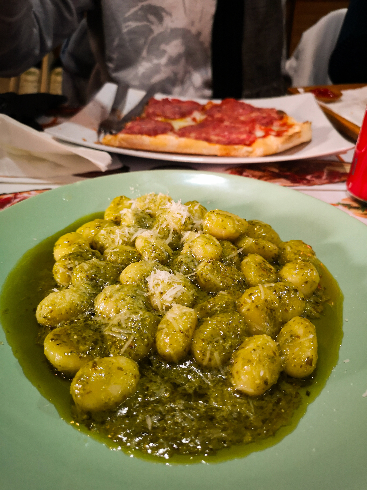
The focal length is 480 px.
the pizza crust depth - 17.3 inches.
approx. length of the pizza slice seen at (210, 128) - 7.7 inches.
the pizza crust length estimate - 7.6 inches.
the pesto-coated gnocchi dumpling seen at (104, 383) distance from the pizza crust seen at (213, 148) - 10.2 inches.
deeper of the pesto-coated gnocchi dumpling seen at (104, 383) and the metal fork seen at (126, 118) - The metal fork.
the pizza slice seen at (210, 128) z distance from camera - 18.4 inches.
